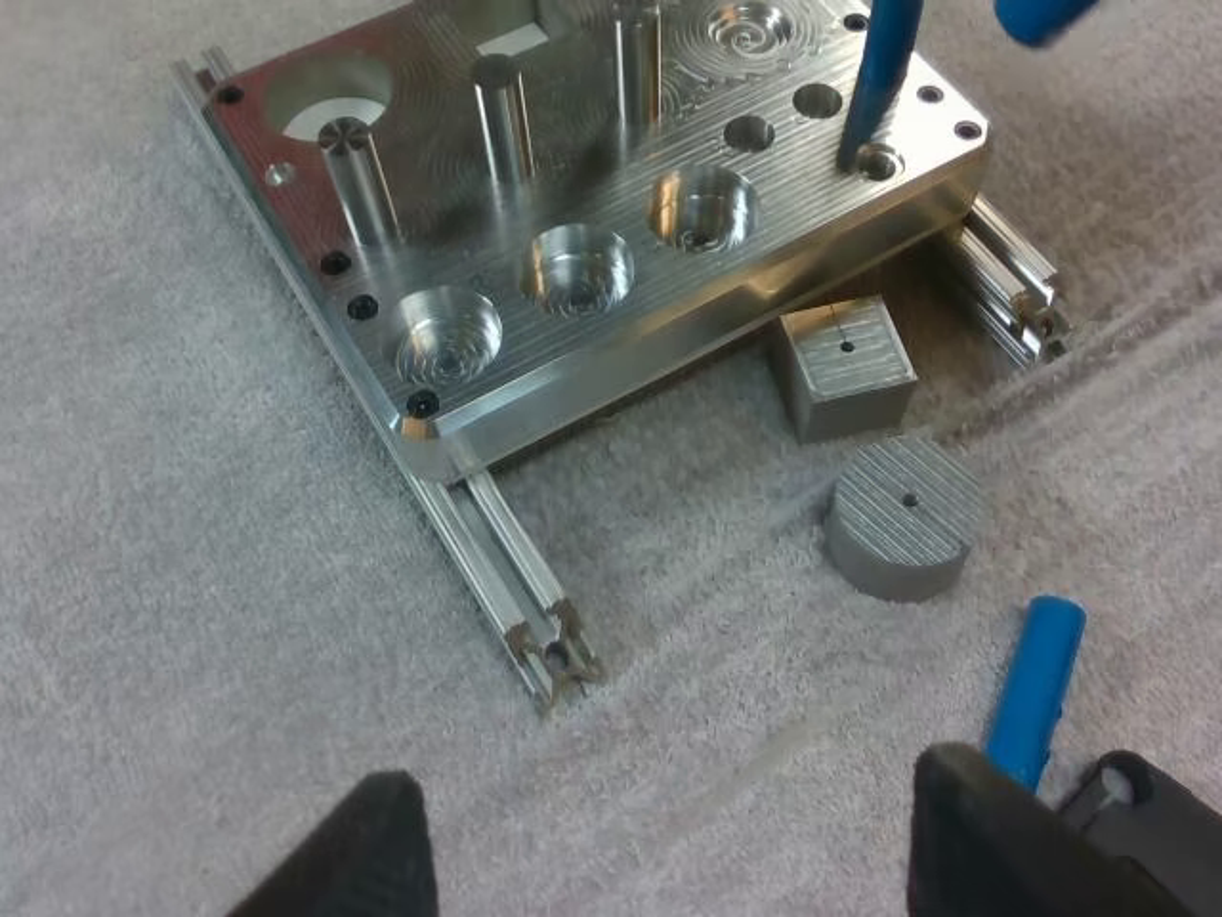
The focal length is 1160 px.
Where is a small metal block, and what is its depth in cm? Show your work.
Location: (842, 363)
Endpoints: (777, 382), (905, 356)
Size in the image = sqrt((905 - 777)**2 + (382 - 356)**2) = 131 px
Actual size ~ 4.7 cm
Depth = focal length * actual size / size in the image = 1160 * 4.7 / 131 = 41.6 cm
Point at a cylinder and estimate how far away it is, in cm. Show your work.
Location: (346, 142)
Endpoints: (338, 119), (379, 244)
Size in the image = sqrt((379 - 338)**2 + (244 - 119)**2) = 132 px
Actual size ~ 4.5 cm
Depth = focal length * actual size / size in the image = 1160 * 4.5 / 132 = 39.5 cm
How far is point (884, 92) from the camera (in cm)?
43.5
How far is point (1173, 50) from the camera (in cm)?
52.4
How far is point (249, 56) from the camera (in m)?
0.53
